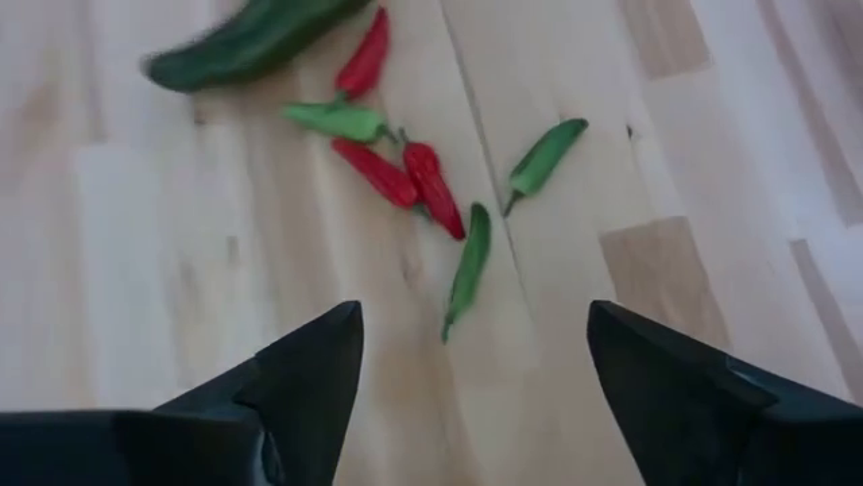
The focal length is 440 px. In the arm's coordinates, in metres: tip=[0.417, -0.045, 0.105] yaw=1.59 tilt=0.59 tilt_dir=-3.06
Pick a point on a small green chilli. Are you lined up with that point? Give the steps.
Small green chilli: pixel (531, 173)
Spot straight below the gripper: (467, 339)
Error right in the image ≈ 0.033 m
Error up in the image ≈ 0.078 m
Image right, in the arm's axes = (cos(yaw), sin(yaw)) = (cos(1.59), sin(1.59)) = (-0.019, 1.000)
Image up, in the arm's axes = (-sin(yaw), cos(yaw)) = (-1.000, -0.019)
Move = error right * image right + error up * image up = 0.033 * (-0.019, 1.000) + 0.078 * (-1.000, -0.019) = (-0.079, 0.032) m
Goal = tip + move = (0.417, -0.045) + (-0.079, 0.032) = (0.338, -0.013) m
Distance to move = sqrt((-0.079)^2 + 0.032^2) = 0.085 m
Lined up (within 0.02 m)? 0.085 >= 0.02, so no
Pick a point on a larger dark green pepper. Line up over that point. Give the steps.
Larger dark green pepper: pixel (274, 27)
Spot straight below the gripper: (467, 339)
Error right in the image ≈ -0.095 m
Error up in the image ≈ 0.152 m
Image right, in the arm's axes = (cos(yaw), sin(yaw)) = (cos(1.59), sin(1.59)) = (-0.019, 1.000)
Image up, in the arm's axes = (-sin(yaw), cos(yaw)) = (-1.000, -0.019)
Move = error right * image right + error up * image up = -0.095 * (-0.019, 1.000) + 0.152 * (-1.000, -0.019) = (-0.150, -0.098) m
Goal = tip + move = (0.417, -0.045) + (-0.150, -0.098) = (0.267, -0.143) m
Distance to move = sqrt((-0.150)^2 + (-0.098)^2) = 0.179 m
Lined up already (within 0.02 m)? 0.179 >= 0.02, so no
